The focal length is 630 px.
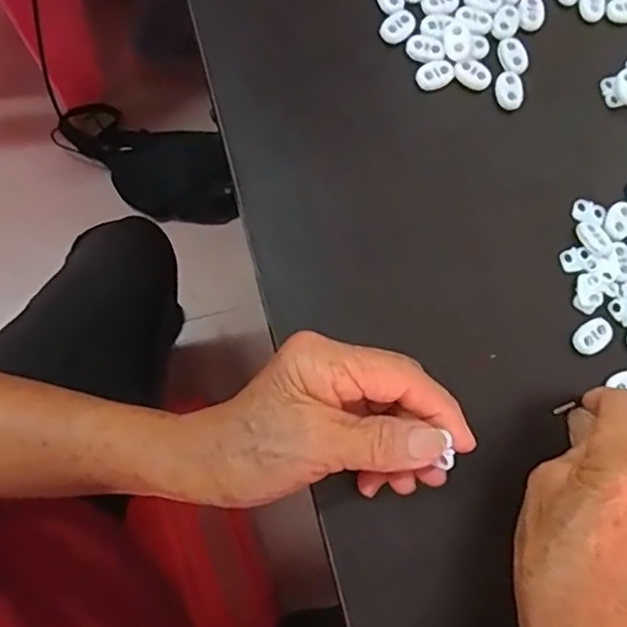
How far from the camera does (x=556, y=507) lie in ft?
0.892

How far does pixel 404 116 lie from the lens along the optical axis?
0.363 metres

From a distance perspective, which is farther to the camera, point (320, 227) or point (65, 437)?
point (320, 227)

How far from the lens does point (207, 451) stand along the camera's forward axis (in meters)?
0.266

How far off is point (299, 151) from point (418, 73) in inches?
3.21

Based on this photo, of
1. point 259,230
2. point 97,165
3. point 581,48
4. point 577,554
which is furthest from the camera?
point 97,165

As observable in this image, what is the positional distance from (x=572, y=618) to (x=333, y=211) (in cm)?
22.3

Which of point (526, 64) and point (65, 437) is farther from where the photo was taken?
point (526, 64)

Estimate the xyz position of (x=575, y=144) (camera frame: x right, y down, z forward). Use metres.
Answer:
(0.152, -0.098, 0.367)

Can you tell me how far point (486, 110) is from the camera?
367mm

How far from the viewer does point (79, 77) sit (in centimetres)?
108.5

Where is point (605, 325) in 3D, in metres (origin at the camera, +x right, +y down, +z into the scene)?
(0.157, 0.006, 0.343)

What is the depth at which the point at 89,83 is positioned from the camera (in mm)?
1105

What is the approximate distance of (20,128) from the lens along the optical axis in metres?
1.118

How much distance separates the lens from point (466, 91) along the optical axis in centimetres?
36.6

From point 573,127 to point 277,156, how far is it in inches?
6.84

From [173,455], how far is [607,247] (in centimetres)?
25.5

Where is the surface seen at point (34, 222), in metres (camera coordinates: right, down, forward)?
(-0.659, -0.215, 1.483)

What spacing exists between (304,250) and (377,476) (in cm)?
12.4

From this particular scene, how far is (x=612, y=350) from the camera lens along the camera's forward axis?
0.344m

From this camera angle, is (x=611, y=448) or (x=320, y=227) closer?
(x=611, y=448)

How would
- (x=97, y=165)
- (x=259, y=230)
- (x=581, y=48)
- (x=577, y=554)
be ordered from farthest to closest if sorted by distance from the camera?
(x=97, y=165)
(x=581, y=48)
(x=259, y=230)
(x=577, y=554)

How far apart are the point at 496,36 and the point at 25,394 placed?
1.068ft
